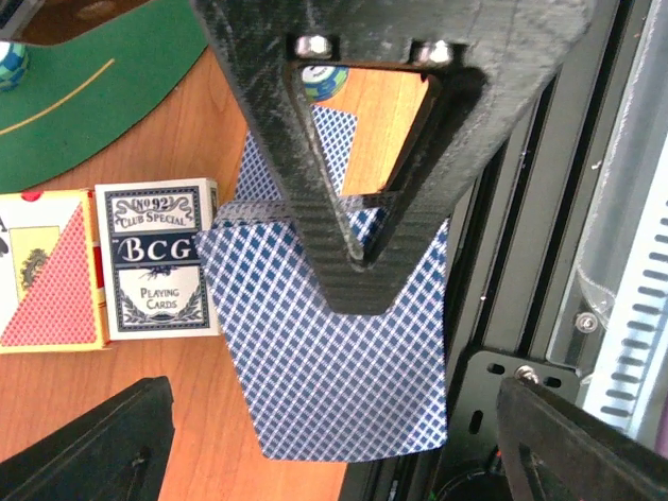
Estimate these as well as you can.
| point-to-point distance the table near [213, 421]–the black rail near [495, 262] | 0.201 m |
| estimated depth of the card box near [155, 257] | 0.231 m |
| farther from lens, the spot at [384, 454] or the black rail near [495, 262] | the black rail near [495, 262] |
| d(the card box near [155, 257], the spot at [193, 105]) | 0.092 m |
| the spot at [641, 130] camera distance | 0.242 m |
